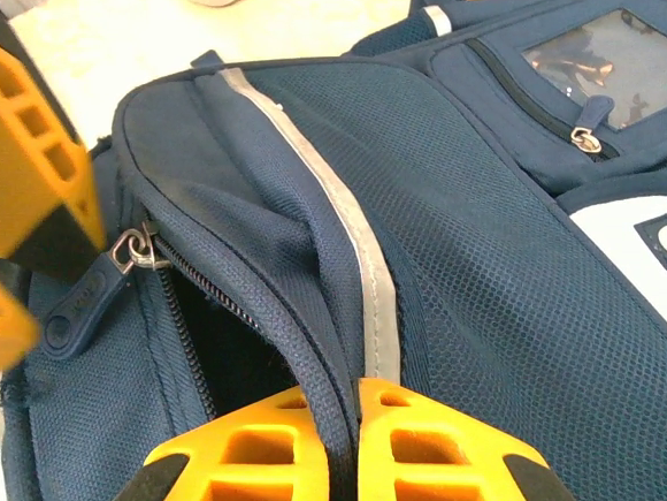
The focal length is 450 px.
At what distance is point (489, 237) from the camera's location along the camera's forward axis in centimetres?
15.7

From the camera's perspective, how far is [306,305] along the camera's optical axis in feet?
0.29

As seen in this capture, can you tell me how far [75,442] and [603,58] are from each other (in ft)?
1.02

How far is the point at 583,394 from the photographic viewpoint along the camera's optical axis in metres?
0.13

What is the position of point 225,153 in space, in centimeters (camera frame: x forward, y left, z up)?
(13.2, 3.1, 2.8)

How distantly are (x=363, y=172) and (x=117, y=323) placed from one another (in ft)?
0.31

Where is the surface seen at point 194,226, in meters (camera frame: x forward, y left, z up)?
(0.093, 0.028, 0.005)

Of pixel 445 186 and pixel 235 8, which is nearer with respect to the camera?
pixel 445 186

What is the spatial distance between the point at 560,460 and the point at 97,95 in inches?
17.66

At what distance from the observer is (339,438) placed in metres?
0.07

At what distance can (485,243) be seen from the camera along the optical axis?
0.506ft

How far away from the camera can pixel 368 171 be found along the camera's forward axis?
167mm

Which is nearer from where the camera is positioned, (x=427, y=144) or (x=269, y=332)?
(x=269, y=332)

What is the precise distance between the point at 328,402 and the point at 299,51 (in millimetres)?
377

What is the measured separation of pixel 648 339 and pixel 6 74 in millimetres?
199

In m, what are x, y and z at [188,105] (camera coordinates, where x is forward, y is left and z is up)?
(0.146, 0.047, 0.047)

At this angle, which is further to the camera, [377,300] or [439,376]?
[439,376]

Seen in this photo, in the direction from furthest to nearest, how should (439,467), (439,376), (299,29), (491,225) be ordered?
(299,29), (491,225), (439,376), (439,467)

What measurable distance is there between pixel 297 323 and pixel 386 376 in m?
0.03

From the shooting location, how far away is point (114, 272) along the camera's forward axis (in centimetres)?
12.2

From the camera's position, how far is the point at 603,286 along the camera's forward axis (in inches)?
5.98

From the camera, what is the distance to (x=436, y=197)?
165 mm

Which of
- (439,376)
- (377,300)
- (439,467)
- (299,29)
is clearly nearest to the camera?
(439,467)
